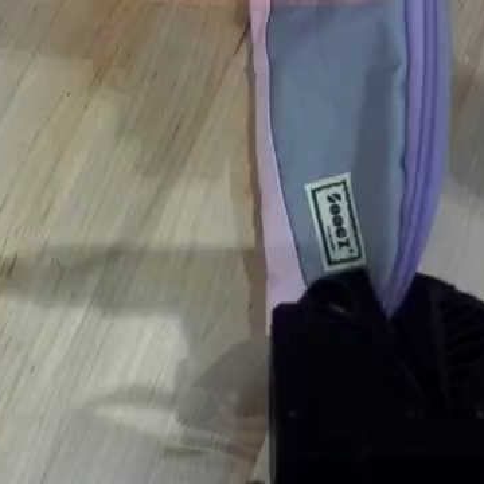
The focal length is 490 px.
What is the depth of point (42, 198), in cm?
24.2
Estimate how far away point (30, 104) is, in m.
0.25
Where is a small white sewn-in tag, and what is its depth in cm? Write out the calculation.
Pixel: (328, 196)
Endpoints: (314, 227), (357, 218)
Size in the image = sqrt((357 - 314)^2 + (227 - 218)^2) = 44 px
Physical size ≈ 1.8 cm
Distance from the camera = focal length * physical size / size in the image = 490 * 1.8 / 44 = 20.0 cm
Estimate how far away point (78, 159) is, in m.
0.25
